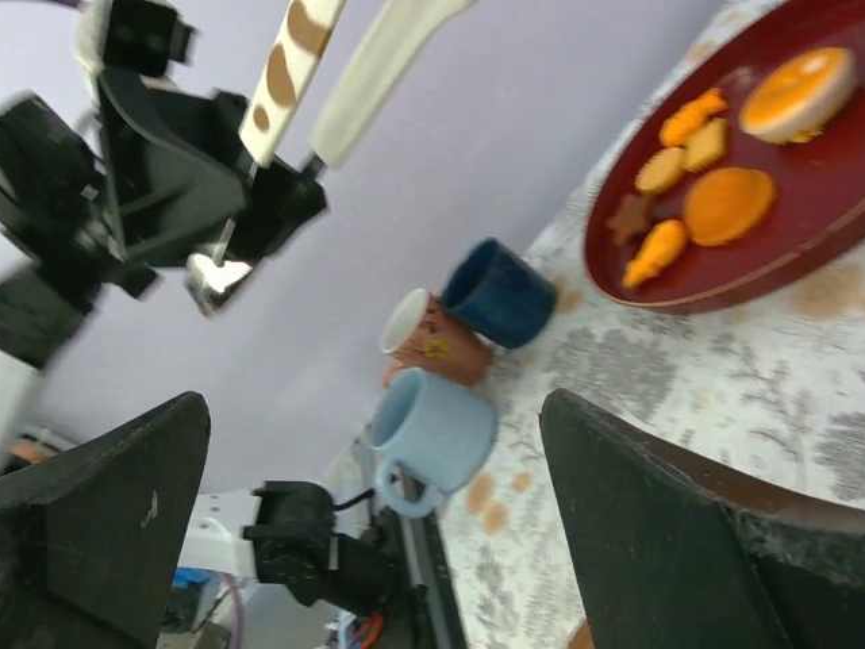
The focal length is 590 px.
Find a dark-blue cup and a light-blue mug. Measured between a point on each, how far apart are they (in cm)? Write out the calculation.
Dark-blue cup: at (496, 296), depth ~ 56.1 cm
Light-blue mug: at (433, 422), depth ~ 52.9 cm
Offset in the image plane ~ 13.2 cm
Depth offset = 56.1 - 52.9 = 3.2 cm
Straight-line distance = sqrt(offset in the image plane**2 + depth offset**2) = sqrt(13.2**2 + 3.2**2) = 13.6 cm
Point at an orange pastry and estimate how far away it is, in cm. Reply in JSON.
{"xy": [731, 195], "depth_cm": 41.1}
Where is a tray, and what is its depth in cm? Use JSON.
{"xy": [850, 176], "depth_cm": 36.3}
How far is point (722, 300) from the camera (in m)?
0.383
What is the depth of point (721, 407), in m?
0.356
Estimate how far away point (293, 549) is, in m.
0.493
